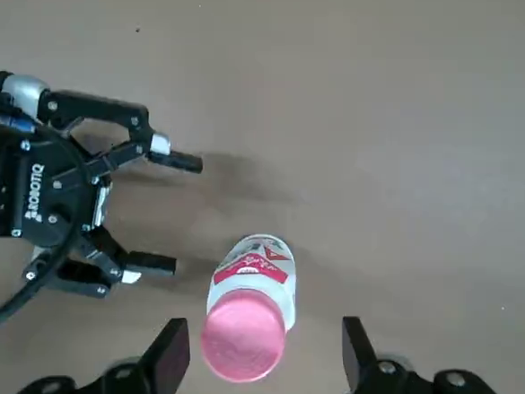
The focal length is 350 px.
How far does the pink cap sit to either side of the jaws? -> left: 0.009 m
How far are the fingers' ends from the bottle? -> 0.013 m
